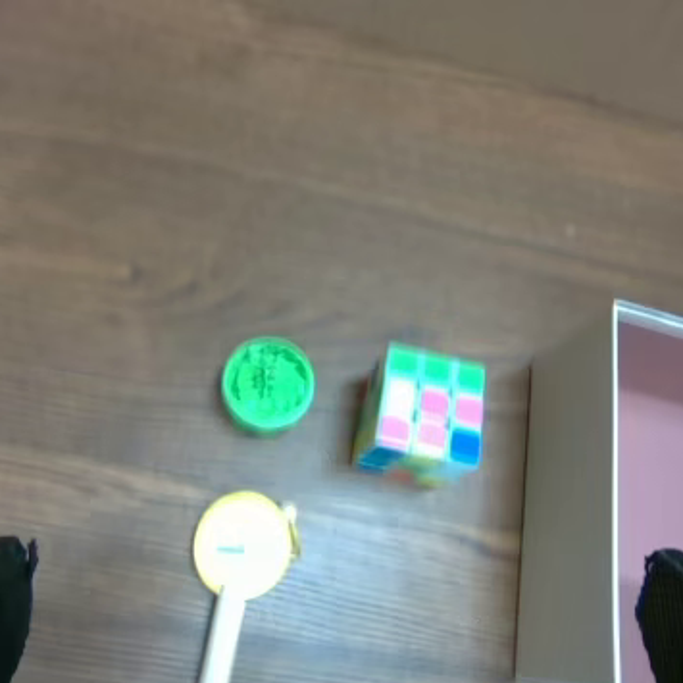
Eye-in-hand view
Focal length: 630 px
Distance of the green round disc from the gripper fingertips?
Around 10.2 inches to the green round disc.
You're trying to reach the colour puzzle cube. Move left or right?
Right, I think.
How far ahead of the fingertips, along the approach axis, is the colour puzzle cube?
Around 7.9 inches forward.
